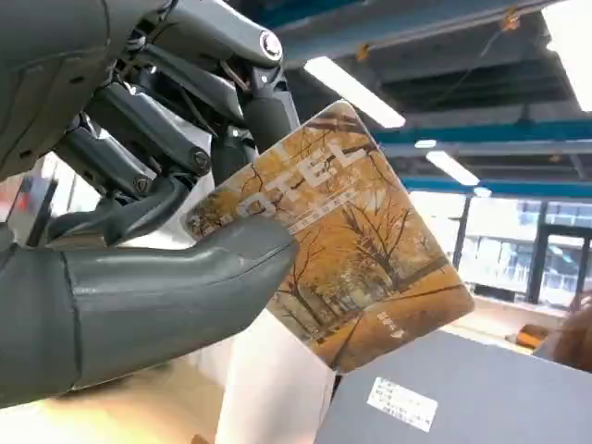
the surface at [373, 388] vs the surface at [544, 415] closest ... the surface at [544, 415]
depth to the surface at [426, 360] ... 35.4 cm
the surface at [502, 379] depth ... 32.0 cm
